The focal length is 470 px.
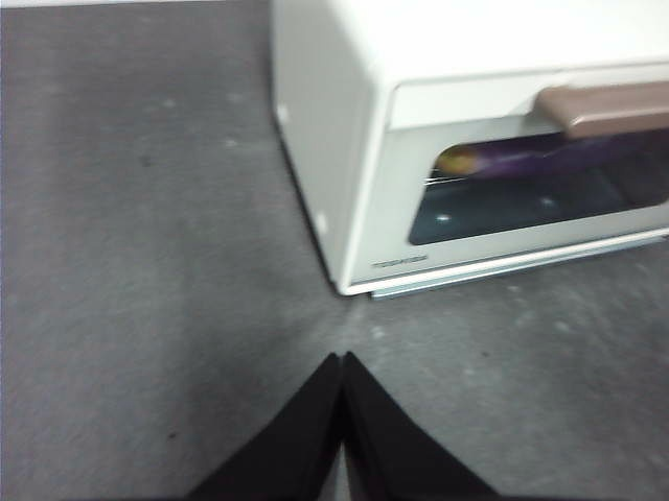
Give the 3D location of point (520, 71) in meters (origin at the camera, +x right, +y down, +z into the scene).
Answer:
(0.078, -0.079, 0.210)

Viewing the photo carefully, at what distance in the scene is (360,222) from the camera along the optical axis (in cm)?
27.6

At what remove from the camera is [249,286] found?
0.364 metres

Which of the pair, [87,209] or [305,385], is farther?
[87,209]

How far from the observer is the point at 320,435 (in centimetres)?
8.8

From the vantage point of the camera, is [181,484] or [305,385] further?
[181,484]

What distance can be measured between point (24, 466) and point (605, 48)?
377 mm

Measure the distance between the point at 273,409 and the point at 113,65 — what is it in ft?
1.386

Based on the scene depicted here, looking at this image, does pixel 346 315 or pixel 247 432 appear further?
pixel 346 315

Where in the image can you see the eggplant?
(533, 159)

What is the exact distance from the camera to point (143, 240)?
1.246ft

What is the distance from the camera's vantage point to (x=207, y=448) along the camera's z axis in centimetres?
29.0

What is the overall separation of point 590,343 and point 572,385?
43 millimetres

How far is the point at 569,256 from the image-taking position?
1.277 feet

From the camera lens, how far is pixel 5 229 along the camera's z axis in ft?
1.221

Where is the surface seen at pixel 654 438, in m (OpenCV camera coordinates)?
(0.213, 0.128, 0.324)

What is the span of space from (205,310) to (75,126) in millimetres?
245

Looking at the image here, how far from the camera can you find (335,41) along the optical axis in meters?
0.240
